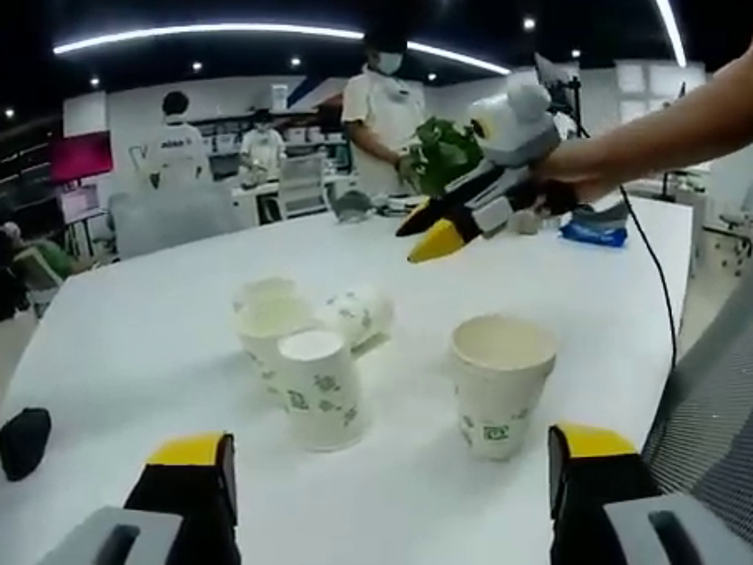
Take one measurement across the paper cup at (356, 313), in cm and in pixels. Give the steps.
Actual span ≈ 5.7 cm
Edges: (346, 290), (368, 337)
Apparent span = √((368 − 346)² + (337 − 290)²) = 52 px
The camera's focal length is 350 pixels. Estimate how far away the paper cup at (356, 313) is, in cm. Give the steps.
Distance from the camera = focal length × actual span ÷ apparent span = 350 × 5.7 ÷ 52 = 38.4 cm
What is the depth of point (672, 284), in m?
0.479
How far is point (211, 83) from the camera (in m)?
4.367
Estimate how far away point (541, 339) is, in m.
0.227
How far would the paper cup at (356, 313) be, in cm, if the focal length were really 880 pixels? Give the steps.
Distance from the camera = focal length × actual span ÷ apparent span = 880 × 5.7 ÷ 52 = 96.5 cm
